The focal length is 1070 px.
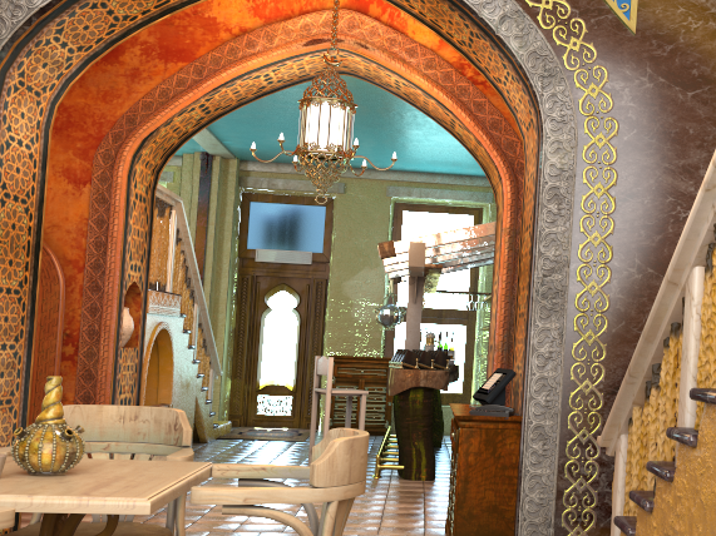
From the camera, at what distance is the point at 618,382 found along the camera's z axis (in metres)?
7.21

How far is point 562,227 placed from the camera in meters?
7.20

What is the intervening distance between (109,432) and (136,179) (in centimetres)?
630

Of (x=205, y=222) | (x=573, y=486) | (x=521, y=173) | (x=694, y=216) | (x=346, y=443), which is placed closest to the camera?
(x=346, y=443)

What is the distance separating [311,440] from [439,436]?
11.9ft

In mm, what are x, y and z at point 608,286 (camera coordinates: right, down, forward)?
(1729, 121, 7265)

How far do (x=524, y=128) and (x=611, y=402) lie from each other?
230 cm

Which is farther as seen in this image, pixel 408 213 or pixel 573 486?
pixel 408 213

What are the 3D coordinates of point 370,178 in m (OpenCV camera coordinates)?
(0.22, -1.50, 18.42)

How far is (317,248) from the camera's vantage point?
18627 mm

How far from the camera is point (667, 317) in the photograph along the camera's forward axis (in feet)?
16.6

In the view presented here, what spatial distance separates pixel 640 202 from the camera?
729 cm

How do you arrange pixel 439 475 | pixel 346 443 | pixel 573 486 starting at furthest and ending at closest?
pixel 439 475 → pixel 573 486 → pixel 346 443

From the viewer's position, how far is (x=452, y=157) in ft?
54.8

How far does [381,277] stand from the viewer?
18369 mm

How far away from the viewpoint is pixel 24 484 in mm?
3688

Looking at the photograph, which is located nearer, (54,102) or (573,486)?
(573,486)

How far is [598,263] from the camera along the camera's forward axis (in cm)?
728

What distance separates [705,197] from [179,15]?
7.46 metres

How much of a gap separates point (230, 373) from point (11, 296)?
416 inches

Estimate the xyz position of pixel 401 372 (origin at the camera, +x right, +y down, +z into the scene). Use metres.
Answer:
(0.50, 1.14, 11.73)

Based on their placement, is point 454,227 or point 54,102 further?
point 454,227

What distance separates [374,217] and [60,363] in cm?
849
